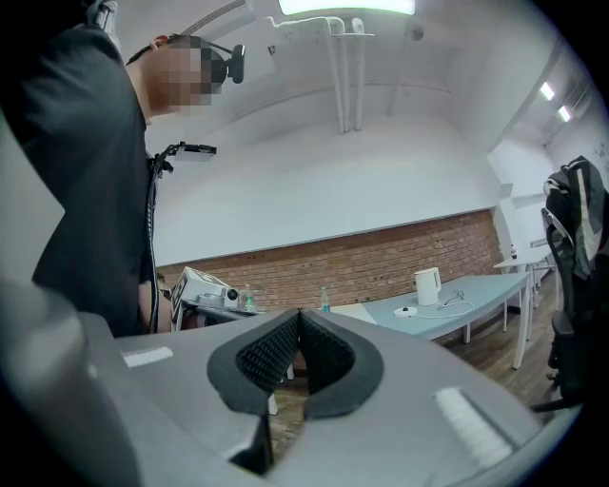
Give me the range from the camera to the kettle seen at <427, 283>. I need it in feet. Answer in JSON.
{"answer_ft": 2.4}

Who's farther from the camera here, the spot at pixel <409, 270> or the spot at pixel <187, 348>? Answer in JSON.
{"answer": "spot at pixel <409, 270>"}

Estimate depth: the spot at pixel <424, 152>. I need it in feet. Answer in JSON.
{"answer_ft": 4.2}

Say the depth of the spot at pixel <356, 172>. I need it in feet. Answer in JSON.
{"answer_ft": 4.6}

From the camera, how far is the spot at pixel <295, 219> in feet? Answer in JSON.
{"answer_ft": 4.7}

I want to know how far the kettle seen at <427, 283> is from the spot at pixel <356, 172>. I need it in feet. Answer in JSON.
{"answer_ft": 4.0}

